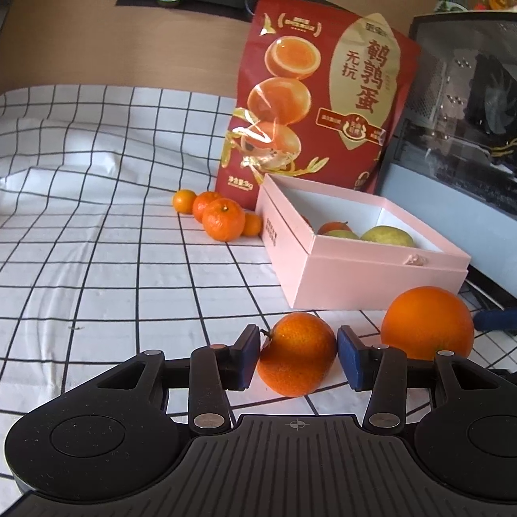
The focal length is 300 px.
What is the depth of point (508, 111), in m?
0.313
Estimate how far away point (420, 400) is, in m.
0.179
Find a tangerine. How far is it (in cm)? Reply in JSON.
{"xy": [223, 216], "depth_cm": 30.2}
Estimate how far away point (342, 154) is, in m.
0.415
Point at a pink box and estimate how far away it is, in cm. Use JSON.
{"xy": [320, 271], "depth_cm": 23.7}
